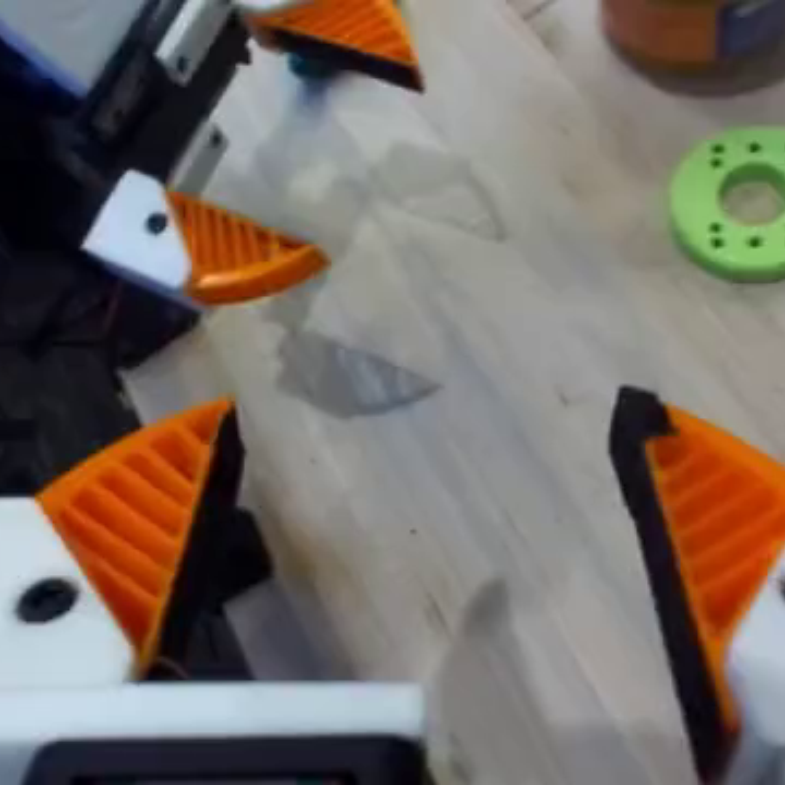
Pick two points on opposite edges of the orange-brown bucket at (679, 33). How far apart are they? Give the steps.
Real size ≈ 9.4 cm
Opposite edges: (609, 34), (781, 34)
Size in the image = 781 - 609 = 172 px
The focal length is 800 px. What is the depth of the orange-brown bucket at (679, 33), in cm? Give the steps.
Distance = focal length × real size / size in the image = 800 × 9.4 / 172 = 43.7 cm
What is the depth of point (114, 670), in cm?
14.1
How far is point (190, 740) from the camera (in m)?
0.126
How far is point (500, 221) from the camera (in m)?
0.494
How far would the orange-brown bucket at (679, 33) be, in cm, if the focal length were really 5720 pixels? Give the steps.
Distance = focal length × real size / size in the image = 5720 × 9.4 / 172 = 312.6 cm
